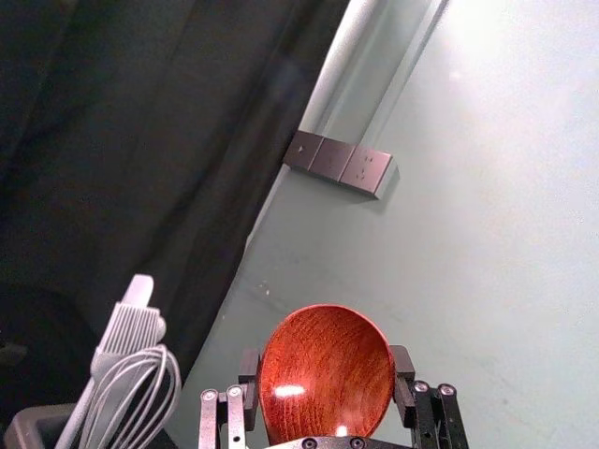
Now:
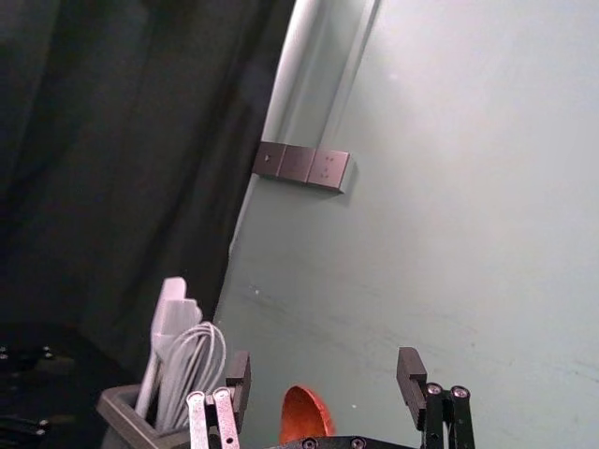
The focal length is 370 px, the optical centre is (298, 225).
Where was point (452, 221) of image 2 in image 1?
[502, 251]
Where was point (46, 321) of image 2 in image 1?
[43, 287]
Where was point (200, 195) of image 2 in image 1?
[223, 179]
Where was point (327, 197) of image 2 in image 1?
[359, 201]
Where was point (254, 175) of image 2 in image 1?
[284, 166]
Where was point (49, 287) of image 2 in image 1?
[50, 253]
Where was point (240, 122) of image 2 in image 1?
[277, 106]
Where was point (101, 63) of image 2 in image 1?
[135, 21]
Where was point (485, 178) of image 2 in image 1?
[551, 206]
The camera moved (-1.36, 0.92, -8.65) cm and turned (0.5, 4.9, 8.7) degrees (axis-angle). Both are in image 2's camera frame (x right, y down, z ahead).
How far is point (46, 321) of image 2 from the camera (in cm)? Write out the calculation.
Match in image 1: (43, 287)
Lens distortion: small
Without the rotation = (43, 287) rotated by (-0.5, -4.9, -8.7) degrees = (7, 337)
Disparity in x = 7 - 46 = -39 px
Pixels from centre = 7 - 298 = -291 px
Depth = (focal length * move right - pixels from centre * move ahead) / disparity = (370 * (-1.36) - (-291) * (-8.65)) / (-39) = (-503.2 - 2517.15) / (-39) = -3020.35 / (-39) = 77.4 cm
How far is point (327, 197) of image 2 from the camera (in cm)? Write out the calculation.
Match in image 1: (359, 201)
Lens distortion: small
Without the rotation = (359, 201) rotated by (-0.5, -4.9, -8.7) degrees = (323, 198)
Disparity in x = 323 - 327 = -4 px, too small to triangulate
Depth: about 87.0 cm
